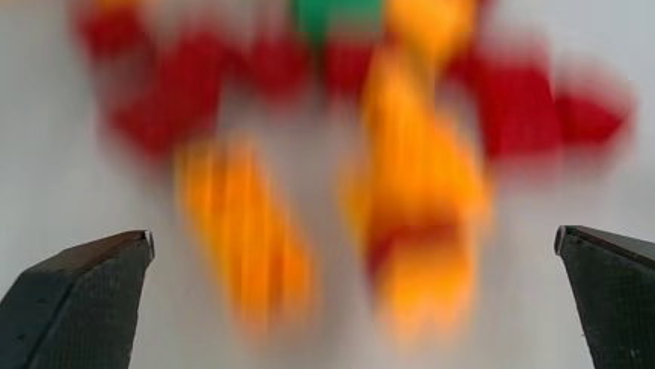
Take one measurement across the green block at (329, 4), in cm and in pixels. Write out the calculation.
Real size ≈ 4.1 cm
Endpoints: (292, 4), (382, 4)
Size in pixels = 382 − 292 = 90 px
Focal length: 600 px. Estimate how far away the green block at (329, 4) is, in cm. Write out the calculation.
Depth = focal length × real size / size in pixels = 600 × 4.1 / 90 = 27.3 cm
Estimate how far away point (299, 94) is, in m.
0.257
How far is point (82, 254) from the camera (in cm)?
8.3
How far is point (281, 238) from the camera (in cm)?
20.2
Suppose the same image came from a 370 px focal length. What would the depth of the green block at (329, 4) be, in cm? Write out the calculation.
Depth = focal length × real size / size in pixels = 370 × 4.1 / 90 = 16.9 cm
